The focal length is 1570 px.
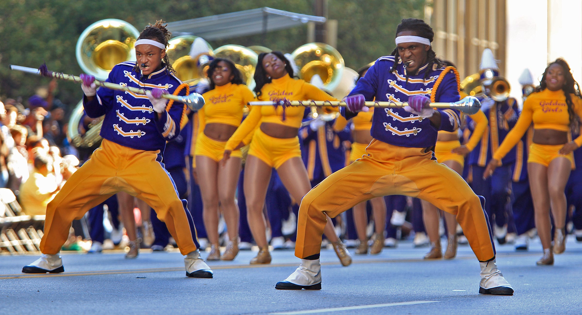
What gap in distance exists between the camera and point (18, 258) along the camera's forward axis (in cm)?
1702

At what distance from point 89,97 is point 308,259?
7.51 feet

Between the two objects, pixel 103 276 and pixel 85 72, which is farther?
pixel 85 72

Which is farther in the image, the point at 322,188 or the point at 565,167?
the point at 565,167

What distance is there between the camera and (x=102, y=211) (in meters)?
21.3

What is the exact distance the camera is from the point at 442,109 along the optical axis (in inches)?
428

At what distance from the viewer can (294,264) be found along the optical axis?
15906mm

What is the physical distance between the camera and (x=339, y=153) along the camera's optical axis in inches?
974

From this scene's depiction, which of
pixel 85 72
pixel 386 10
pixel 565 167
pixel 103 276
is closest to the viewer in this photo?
pixel 103 276

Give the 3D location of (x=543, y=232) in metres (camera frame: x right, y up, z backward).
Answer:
(2.67, -0.79, -16.58)

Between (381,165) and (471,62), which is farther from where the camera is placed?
(471,62)

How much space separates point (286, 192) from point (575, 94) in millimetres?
7974

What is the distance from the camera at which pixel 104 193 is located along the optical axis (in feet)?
39.6

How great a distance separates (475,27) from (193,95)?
213 ft

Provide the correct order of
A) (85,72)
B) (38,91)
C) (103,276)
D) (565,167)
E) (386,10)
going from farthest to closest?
1. (386,10)
2. (38,91)
3. (85,72)
4. (565,167)
5. (103,276)

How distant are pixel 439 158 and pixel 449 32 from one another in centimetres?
5118

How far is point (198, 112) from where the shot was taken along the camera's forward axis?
1745 cm

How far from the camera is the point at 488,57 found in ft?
82.1

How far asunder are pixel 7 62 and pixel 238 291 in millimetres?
31713

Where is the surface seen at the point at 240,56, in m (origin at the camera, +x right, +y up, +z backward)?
(-0.83, 1.66, -25.86)

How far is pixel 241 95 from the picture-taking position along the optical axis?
17094mm

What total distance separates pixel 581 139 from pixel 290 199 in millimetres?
7915

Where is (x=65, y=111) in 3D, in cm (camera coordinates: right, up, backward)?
(-519, 105, -3616)
